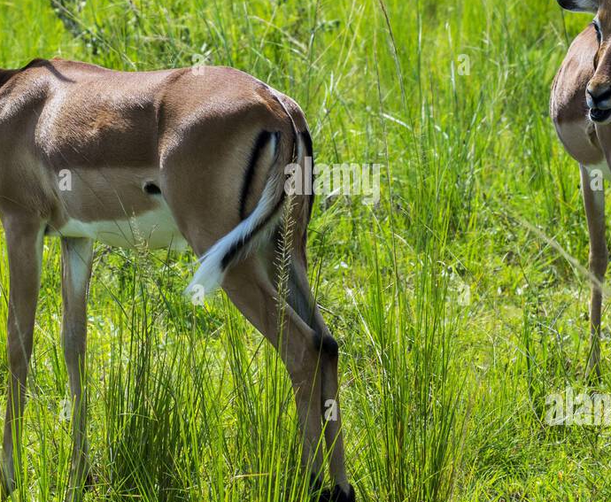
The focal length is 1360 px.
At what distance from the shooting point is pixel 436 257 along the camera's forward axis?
17.6 ft

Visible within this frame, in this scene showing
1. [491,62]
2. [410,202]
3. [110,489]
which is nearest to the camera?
[110,489]

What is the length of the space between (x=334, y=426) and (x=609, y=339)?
1769mm

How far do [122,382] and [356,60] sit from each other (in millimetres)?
3194

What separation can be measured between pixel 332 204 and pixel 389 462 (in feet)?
7.78

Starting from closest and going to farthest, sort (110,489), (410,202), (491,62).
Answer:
(110,489) < (410,202) < (491,62)

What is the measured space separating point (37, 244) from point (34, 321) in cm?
27

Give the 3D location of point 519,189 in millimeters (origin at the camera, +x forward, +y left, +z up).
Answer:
(6348, -999, 290)

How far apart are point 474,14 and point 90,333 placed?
3.51 m

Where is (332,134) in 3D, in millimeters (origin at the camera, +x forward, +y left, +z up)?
(5985, -119, 514)

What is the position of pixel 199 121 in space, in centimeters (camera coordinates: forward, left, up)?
(398, 31, 38)

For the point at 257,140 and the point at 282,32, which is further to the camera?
the point at 282,32

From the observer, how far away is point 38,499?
3353 millimetres

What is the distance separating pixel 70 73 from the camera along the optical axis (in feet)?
15.0

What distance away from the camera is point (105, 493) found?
12.9 ft

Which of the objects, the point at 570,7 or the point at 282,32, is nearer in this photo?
the point at 570,7

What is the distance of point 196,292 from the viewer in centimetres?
343

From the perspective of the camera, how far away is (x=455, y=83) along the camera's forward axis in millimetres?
6363

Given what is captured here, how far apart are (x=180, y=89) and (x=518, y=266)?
2.39 metres

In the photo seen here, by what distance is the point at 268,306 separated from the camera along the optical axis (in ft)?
13.3

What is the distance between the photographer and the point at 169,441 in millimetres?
3947

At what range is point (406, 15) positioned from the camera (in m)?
7.60

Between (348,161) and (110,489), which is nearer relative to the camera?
(110,489)
